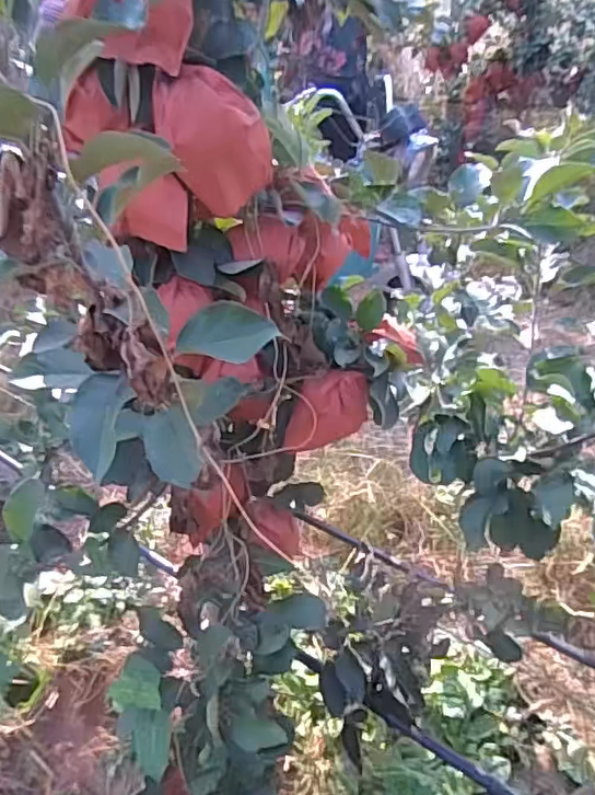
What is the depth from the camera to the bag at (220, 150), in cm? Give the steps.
Edge pixels: (181, 68), (250, 199)
Real size across the view: about 14.7 cm
Size in pixels = sqrt((250 - 181)^2 + (199 - 68)^2) = 148 px
Focal length: about 650 px
Distance = focal length * real size / size in pixels = 650 * 14.7 / 148 = 64.6 cm
